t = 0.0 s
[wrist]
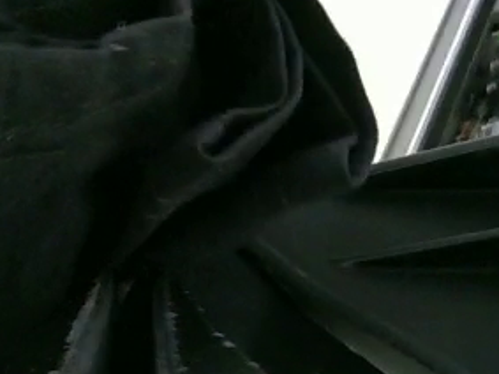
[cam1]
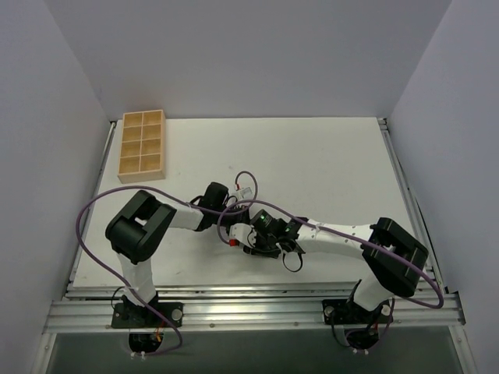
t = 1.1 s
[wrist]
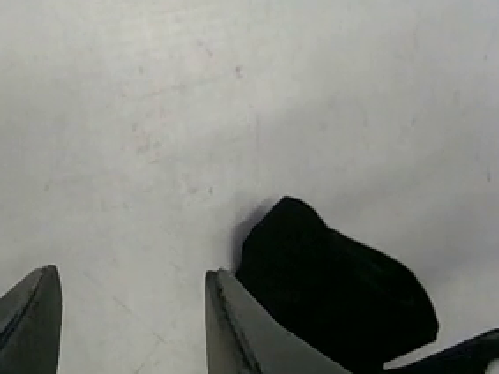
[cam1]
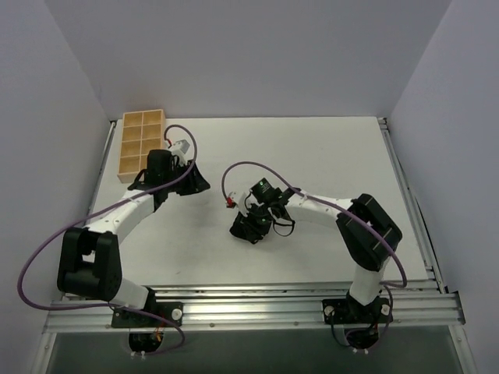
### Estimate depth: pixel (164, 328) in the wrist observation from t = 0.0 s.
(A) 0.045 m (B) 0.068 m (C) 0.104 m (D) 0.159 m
C

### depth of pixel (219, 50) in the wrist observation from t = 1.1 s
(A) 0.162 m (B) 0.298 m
B

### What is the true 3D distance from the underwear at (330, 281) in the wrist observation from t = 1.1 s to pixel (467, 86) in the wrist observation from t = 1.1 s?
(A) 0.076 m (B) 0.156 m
B

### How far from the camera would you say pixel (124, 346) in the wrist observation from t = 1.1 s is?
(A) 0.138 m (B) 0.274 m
B

